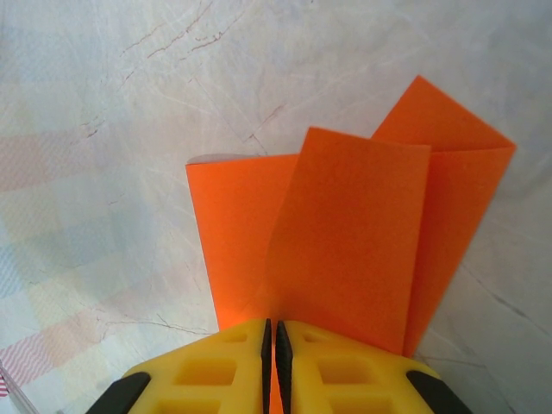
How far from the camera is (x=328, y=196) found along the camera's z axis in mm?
70

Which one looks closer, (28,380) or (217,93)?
(217,93)

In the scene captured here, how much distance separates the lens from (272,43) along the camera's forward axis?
2.70 inches

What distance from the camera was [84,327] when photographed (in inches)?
8.09

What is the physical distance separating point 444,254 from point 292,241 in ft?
0.106

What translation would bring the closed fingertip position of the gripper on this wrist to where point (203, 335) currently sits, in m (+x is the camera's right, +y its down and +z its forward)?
(-0.026, 0.010, 0.027)

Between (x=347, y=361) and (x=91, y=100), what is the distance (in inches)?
4.65

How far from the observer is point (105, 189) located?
0.439 feet

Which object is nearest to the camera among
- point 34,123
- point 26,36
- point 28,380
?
point 26,36

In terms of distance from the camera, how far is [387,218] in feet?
0.209

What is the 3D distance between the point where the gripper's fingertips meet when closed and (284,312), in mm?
10

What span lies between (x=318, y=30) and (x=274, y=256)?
0.165 ft

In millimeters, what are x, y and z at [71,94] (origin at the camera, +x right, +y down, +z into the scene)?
(-77, -44, 129)

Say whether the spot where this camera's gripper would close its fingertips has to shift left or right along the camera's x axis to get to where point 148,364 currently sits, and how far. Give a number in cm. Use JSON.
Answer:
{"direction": "left", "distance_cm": 2.6}

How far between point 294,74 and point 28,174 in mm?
186

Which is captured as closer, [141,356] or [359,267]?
[359,267]

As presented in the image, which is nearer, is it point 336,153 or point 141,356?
point 336,153

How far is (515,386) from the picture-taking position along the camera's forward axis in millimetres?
59

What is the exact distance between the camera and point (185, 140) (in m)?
0.095

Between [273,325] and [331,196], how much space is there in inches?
1.66

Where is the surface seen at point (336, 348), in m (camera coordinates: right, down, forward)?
(0.014, 0.030, 0.072)

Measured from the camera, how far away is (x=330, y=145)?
0.066 metres

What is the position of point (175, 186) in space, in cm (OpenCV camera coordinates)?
(-3.0, -0.7, 10.4)

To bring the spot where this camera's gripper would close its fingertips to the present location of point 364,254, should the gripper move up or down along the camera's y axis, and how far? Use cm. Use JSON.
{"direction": "up", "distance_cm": 2.6}

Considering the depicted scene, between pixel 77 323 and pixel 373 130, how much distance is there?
8.83 inches

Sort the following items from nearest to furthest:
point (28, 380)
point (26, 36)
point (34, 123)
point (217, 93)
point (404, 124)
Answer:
point (404, 124) → point (217, 93) → point (26, 36) → point (34, 123) → point (28, 380)

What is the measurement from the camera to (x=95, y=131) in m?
0.126
